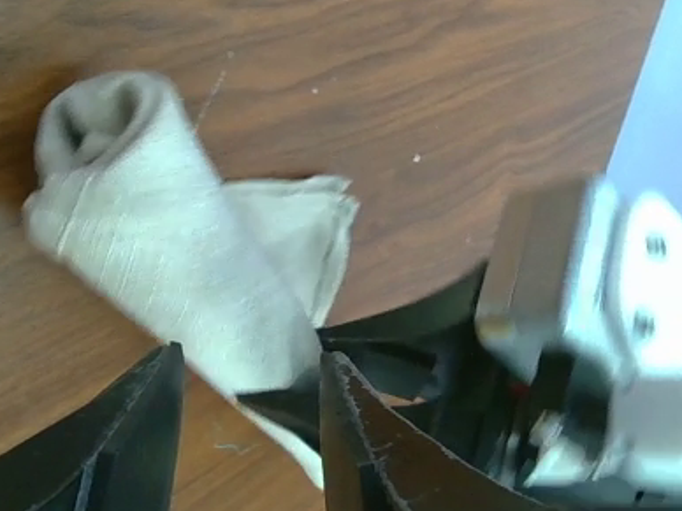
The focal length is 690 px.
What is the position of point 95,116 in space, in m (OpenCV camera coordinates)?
(-0.069, -0.039, 0.187)

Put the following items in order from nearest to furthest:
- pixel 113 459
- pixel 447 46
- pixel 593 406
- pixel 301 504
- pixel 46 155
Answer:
pixel 113 459
pixel 593 406
pixel 46 155
pixel 447 46
pixel 301 504

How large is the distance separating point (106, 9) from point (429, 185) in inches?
9.37

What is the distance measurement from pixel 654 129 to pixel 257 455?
537 millimetres

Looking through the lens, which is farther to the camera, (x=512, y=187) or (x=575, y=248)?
(x=512, y=187)

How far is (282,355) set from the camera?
25.1 cm

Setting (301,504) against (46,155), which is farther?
(301,504)

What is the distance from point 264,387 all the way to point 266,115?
0.338 feet

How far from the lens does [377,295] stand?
0.40 metres

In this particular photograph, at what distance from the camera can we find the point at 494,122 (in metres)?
0.43

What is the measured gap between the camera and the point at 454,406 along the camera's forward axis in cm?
20.1

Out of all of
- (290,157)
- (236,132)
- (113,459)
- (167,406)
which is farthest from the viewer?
(290,157)

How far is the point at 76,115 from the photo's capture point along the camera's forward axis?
0.612 ft

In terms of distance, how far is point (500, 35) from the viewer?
0.39 metres

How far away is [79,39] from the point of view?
18.6cm

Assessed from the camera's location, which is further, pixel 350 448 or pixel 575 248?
pixel 575 248

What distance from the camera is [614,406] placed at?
143 mm

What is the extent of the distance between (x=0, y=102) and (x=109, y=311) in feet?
0.29

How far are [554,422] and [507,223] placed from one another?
0.05 meters

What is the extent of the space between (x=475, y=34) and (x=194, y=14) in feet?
0.64

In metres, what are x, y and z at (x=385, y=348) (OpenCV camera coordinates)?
(0.015, 0.033, 0.245)

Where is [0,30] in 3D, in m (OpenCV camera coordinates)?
(-0.087, -0.057, 0.167)

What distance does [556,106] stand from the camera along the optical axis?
1.650 ft
